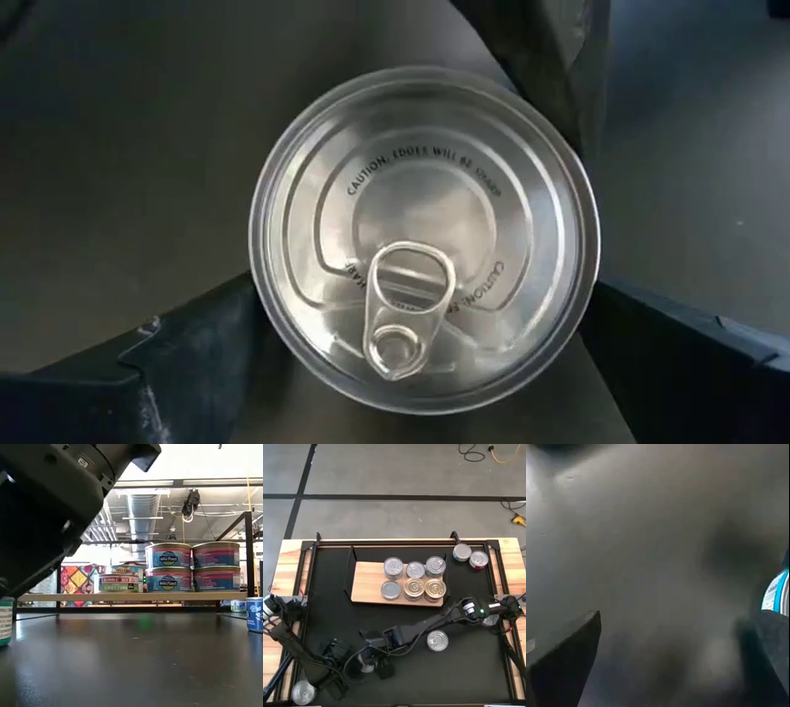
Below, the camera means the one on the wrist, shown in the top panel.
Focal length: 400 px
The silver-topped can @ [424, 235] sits 2cm from the gripper's fingertips.
